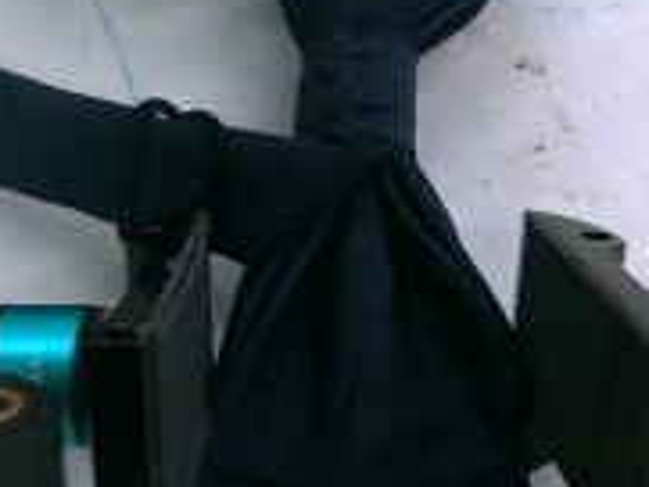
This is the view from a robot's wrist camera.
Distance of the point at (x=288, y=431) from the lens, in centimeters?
Depth: 9.1 centimeters.
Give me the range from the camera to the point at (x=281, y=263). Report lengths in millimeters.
93 millimeters, roughly.
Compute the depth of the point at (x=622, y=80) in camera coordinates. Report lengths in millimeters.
128 millimeters, roughly.
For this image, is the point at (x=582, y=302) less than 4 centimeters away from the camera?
No.
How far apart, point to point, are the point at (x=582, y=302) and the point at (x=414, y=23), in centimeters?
Roughly 4.6 centimeters in a straight line.
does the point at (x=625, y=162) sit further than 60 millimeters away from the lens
Yes.
